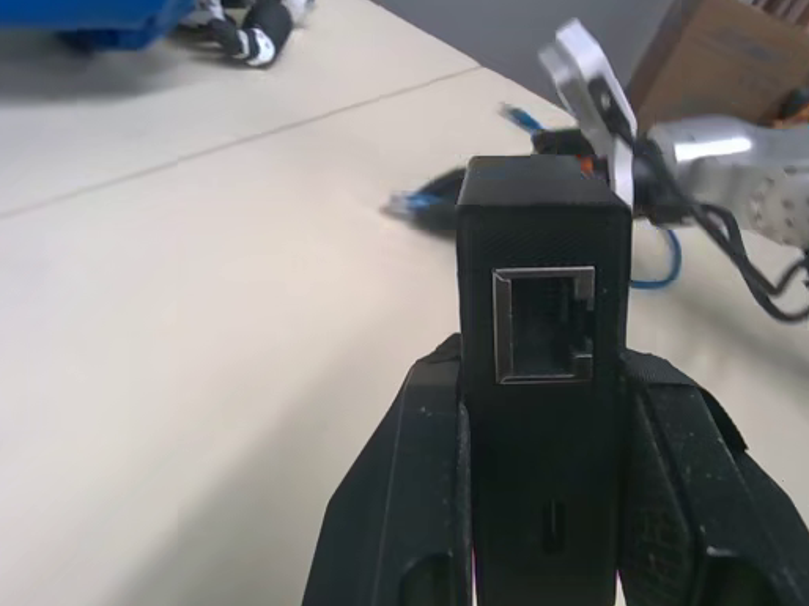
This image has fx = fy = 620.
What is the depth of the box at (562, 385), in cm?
7.5
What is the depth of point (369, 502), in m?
0.063
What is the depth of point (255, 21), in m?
0.440
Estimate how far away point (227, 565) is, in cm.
16.6
